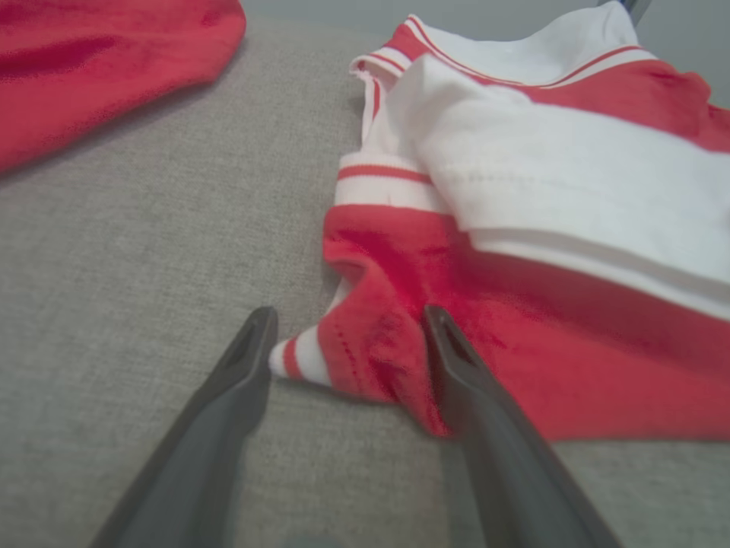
Operator: depth from camera for the surface at (234,374)
Options: 0.08 m | 0.04 m
Robot: 0.08 m
Operator: Work out how far the surface at (422,260) is from the camera's viewpoint.
Options: 0.18 m | 0.30 m | 0.51 m | 0.10 m
Robot: 0.10 m
Operator: Is the separation between the surface at (342,386) and the camera under 0.16 m?
Options: Yes | No
Robot: Yes
Operator: Guess how far the surface at (401,154) is from the lens.
Options: 0.12 m | 0.30 m | 0.19 m
Robot: 0.12 m
Operator: Identify whichever of the surface at (203,125) and the surface at (655,466) lies farther from the camera.
Options: the surface at (203,125) | the surface at (655,466)
Robot: the surface at (203,125)
Operator: Please determine how far apart the surface at (655,466) and the surface at (342,386) are.
Options: 0.16 m | 0.31 m | 0.09 m | 0.05 m
Robot: 0.09 m
Operator: How far is the surface at (312,343) from me, looking through this camera?
Options: 0.09 m | 0.03 m | 0.05 m
Robot: 0.09 m
